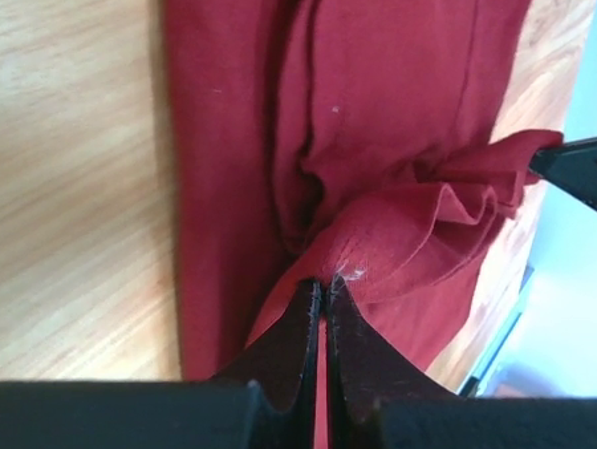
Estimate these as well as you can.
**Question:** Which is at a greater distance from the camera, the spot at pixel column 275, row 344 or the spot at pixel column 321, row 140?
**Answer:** the spot at pixel column 321, row 140

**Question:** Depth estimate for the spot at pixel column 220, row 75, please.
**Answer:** approx. 13.9 cm

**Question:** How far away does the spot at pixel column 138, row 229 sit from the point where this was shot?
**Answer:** approx. 14.4 cm

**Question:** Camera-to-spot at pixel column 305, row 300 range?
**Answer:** approx. 12.0 cm

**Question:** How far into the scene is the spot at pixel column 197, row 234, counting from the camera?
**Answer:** approx. 15.6 cm

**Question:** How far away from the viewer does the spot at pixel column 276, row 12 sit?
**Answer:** approx. 14.9 cm

